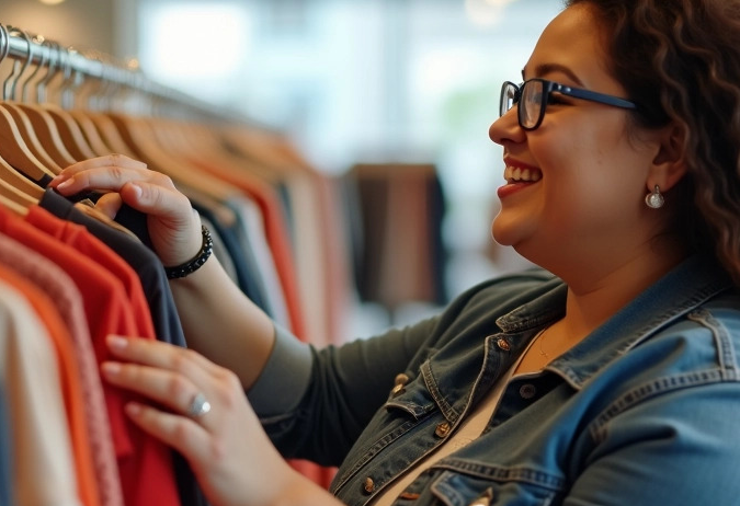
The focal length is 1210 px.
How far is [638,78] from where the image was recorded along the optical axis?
154 cm

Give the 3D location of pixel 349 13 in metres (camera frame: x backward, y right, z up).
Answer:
(-14.00, -0.24, 2.73)

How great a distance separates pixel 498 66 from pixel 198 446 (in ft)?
43.6

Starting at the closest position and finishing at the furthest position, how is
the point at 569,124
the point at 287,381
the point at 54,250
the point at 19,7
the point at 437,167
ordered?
the point at 54,250 → the point at 569,124 → the point at 287,381 → the point at 437,167 → the point at 19,7

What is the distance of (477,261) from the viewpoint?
11.8 meters

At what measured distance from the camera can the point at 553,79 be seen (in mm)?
1574

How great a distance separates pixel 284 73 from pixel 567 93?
12687 mm

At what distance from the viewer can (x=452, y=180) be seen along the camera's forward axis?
539 inches

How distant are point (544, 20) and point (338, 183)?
8.77 m

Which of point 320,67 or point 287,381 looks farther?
point 320,67

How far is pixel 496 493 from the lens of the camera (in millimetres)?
1414

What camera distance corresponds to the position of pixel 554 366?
1.51 m

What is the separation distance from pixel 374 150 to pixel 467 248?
8.74 ft

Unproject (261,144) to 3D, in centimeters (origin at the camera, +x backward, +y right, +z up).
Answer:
(-401, -36, 36)

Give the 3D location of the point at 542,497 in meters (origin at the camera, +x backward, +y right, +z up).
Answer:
(-1.38, 0.20, -0.28)

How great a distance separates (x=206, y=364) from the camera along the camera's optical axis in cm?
123

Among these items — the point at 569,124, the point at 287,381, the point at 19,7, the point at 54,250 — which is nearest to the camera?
the point at 54,250

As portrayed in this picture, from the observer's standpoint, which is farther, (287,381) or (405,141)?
(405,141)

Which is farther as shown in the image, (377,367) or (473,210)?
(473,210)

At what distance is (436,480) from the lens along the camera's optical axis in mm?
1472

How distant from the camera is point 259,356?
1.83m

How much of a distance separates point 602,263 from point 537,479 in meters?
0.34

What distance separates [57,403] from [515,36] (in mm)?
13532
